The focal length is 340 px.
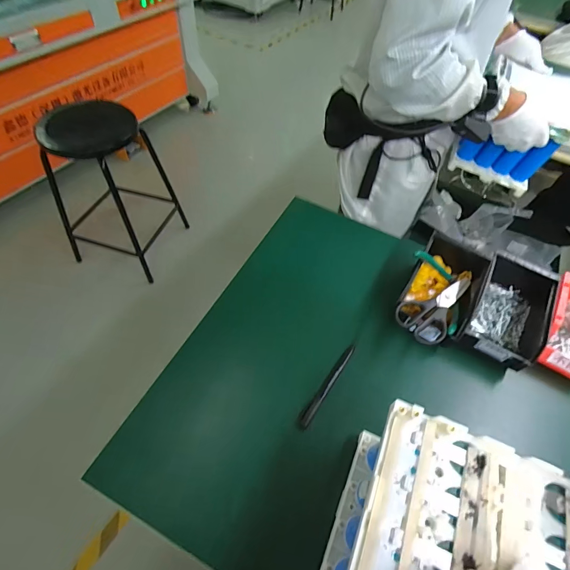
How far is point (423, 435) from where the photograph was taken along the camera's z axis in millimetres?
331

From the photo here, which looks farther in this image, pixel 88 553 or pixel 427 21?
pixel 88 553

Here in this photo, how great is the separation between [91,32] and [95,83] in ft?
0.909

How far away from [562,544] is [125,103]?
7.951 ft

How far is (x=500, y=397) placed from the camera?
0.530 metres

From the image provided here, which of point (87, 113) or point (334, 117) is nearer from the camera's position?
point (334, 117)

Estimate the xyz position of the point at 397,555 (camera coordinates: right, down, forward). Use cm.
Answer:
(9.0, 21.8, 27.8)

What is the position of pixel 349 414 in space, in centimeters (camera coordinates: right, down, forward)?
(9.0, 18.1, 48.1)

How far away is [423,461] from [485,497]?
2.17 inches

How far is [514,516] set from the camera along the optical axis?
0.299m

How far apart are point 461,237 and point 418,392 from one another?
1270 millimetres

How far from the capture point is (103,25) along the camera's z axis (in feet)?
5.019

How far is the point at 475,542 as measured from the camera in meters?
0.284

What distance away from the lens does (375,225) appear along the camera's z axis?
2.981 feet

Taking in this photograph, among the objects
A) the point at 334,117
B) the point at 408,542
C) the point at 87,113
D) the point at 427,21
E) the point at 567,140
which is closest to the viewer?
the point at 408,542

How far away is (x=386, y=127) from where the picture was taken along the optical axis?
0.777 metres

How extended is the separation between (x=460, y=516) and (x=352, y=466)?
15.2cm

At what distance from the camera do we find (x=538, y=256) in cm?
151.6

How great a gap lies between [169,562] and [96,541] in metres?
0.351

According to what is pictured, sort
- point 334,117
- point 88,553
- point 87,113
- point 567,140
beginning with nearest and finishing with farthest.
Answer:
1. point 567,140
2. point 334,117
3. point 88,553
4. point 87,113

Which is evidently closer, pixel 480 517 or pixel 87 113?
pixel 480 517

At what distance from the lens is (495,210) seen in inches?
59.79

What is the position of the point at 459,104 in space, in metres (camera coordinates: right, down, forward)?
(0.310, -0.320, 0.612)
